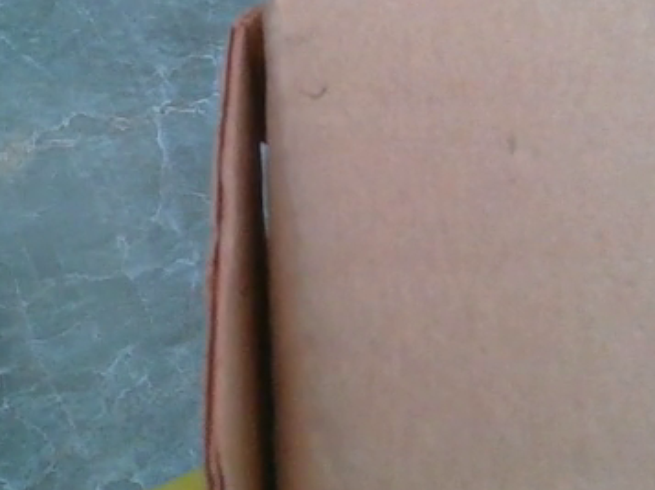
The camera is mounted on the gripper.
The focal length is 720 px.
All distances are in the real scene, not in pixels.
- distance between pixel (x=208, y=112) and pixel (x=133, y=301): 84 mm.
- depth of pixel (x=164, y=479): 287 mm.
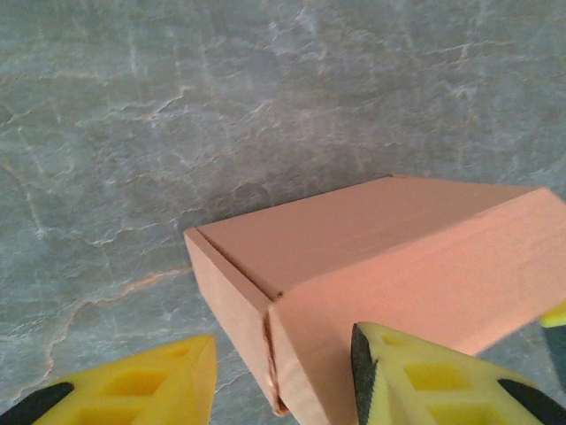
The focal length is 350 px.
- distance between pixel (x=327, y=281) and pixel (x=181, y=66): 141 mm.
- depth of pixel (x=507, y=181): 304 mm.
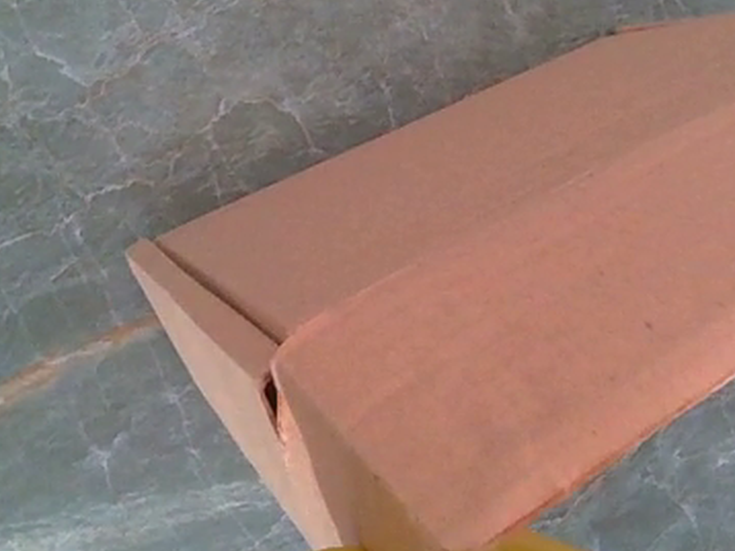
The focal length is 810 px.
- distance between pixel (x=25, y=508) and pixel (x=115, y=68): 103 mm.
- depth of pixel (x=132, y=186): 188 mm.
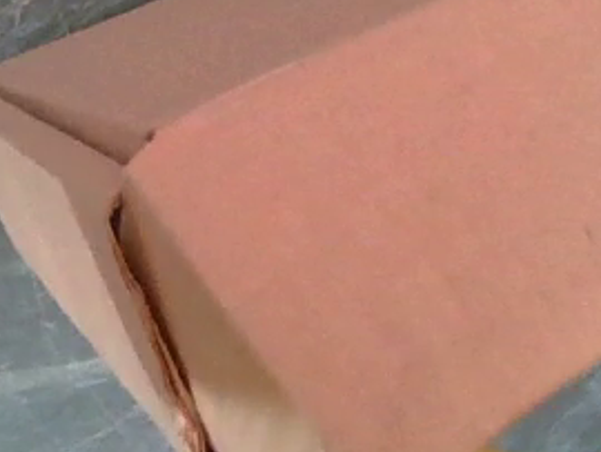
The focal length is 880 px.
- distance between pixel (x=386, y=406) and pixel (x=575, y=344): 21 mm.
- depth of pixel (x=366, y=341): 76 mm.
